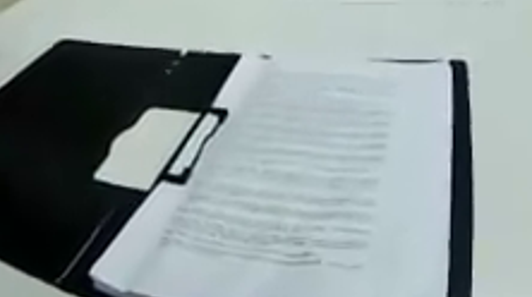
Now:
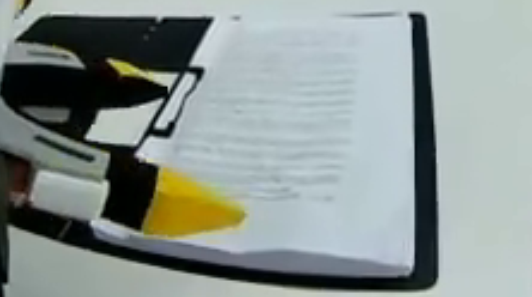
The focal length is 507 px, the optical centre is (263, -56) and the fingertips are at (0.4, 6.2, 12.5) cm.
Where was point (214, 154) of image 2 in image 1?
[231, 208]
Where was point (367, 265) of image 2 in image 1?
out of view
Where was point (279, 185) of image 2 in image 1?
[299, 248]
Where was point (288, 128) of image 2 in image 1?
[313, 183]
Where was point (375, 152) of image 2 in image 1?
[406, 215]
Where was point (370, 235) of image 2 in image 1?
out of view
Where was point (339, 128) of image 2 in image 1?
[368, 186]
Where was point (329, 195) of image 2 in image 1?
[354, 262]
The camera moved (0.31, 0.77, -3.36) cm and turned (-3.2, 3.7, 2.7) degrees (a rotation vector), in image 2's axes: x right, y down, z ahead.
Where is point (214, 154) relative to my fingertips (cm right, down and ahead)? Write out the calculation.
Same point in image 1: (231, 208)
Lens distortion: too large to triangulate
Depth by eye: about 35.9 cm
Right of the camera: about -3.7 cm
Down from the camera: about 15.9 cm
From the fingertips = (right, down, depth) - fingertips = (-3.7, 15.9, 35.9) - (0.4, 6.2, 12.5) = (-4.1, 9.7, 23.4) cm
Between the fingers? no
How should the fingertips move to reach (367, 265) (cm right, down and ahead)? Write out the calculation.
Same point in image 1: out of view, so can't triangulate
Depth by eye: about 24.9 cm
Right of the camera: about 6.0 cm
Down from the camera: about 18.8 cm
From the fingertips = (right, down, depth) - fingertips = (6.0, 18.8, 24.9) - (0.4, 6.2, 12.5) = (5.6, 12.6, 12.4) cm
Between the fingers? no
